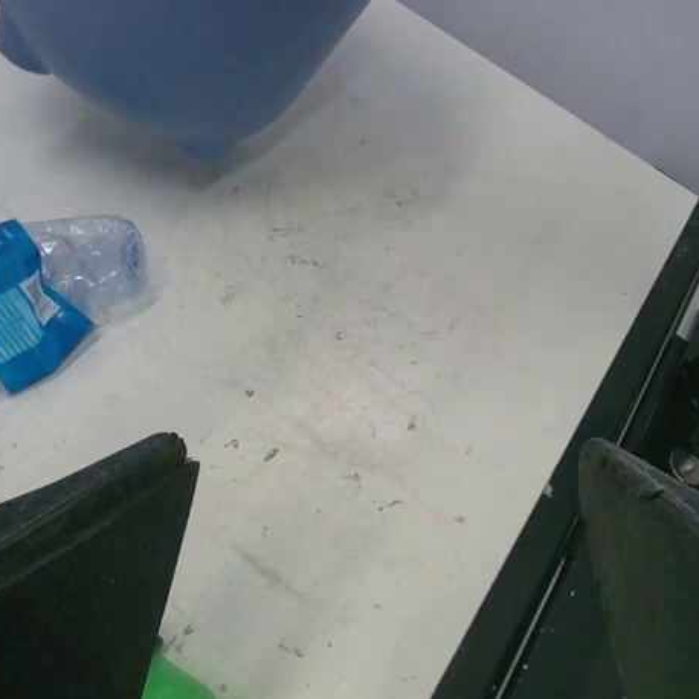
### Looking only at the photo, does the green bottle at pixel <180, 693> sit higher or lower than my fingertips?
The green bottle at pixel <180, 693> is lower in the photo.

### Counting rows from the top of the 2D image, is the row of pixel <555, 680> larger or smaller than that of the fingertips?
The row number is larger for pixel <555, 680>.

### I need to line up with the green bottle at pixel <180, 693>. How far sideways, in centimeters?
The TCP must translate sideways to align with the green bottle at pixel <180, 693>, by 9.5 cm to the left.

